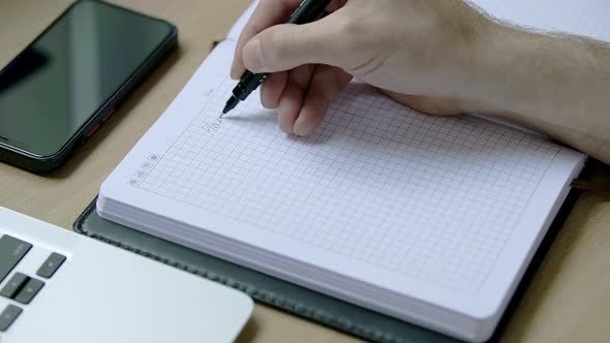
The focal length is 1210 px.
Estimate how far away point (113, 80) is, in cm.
46.2
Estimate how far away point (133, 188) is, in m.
0.417
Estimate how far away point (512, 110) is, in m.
0.427
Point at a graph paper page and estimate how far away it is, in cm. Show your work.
Pixel: (344, 183)
Opposite edges: (125, 158), (547, 208)
Size in pixels = sqrt((547 - 125)**2 + (208 - 158)**2) = 425 px
Actual size ~ 14.5 cm
Depth = focal length * actual size / size in pixels = 1210 * 14.5 / 425 = 41.3 cm
